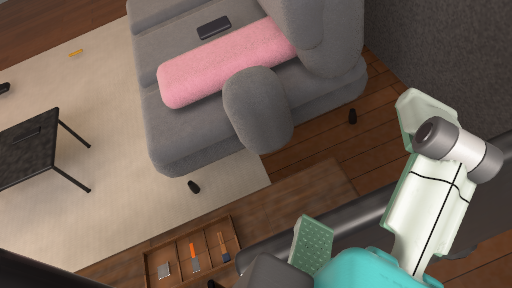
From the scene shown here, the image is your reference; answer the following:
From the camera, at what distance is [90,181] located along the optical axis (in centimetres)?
253.6

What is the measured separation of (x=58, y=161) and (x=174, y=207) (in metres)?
1.32

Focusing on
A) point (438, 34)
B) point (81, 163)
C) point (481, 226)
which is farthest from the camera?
point (81, 163)

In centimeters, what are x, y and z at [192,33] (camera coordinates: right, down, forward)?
(-46.2, -80.4, 231.2)

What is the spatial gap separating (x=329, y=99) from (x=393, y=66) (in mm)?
724

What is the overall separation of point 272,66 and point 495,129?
46.46 inches

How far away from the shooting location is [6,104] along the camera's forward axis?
11.571 ft

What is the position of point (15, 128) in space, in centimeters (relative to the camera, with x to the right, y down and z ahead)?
(-184.4, -11.9, 243.4)

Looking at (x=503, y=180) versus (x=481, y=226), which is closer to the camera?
(x=503, y=180)

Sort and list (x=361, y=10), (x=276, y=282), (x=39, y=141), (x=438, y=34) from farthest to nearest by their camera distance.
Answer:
(x=39, y=141), (x=438, y=34), (x=361, y=10), (x=276, y=282)

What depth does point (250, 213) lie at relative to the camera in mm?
1160

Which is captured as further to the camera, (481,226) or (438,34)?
(438,34)

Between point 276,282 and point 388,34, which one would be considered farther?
point 388,34

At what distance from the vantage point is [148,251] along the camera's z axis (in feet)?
3.78

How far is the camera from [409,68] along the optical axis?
2.07 m

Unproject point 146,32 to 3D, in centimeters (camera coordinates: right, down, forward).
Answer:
(-90.6, -92.2, 262.6)

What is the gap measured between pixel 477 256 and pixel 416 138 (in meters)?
1.89

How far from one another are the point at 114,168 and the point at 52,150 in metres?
0.48

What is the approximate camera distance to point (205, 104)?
184.7 cm

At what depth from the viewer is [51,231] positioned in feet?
7.71

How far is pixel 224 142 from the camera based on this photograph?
1.86 m

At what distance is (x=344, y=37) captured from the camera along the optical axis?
1495mm

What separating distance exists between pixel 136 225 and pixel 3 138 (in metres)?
1.26
